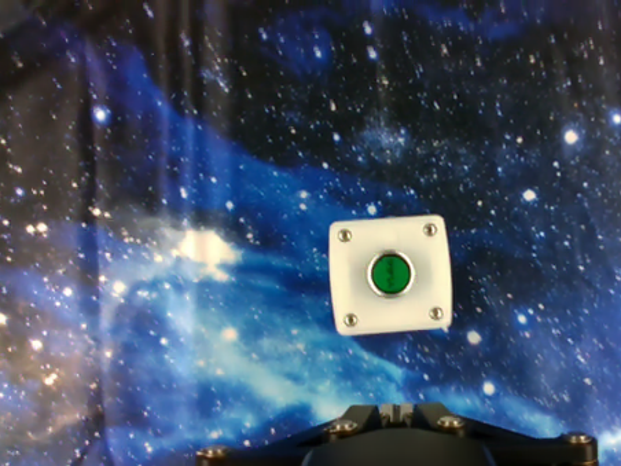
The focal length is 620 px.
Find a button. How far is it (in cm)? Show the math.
Position in the image: (390, 274)
Edges: (391, 252), (391, 296)
Apparent size = 296 - 252 = 44 px
Physical size ≈ 2.6 cm
Distance from the camera = focal length · physical size / apparent size = 620 · 2.6 / 44 = 36.6 cm
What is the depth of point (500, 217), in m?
0.45
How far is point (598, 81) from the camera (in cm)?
46.0
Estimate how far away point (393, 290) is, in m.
0.37
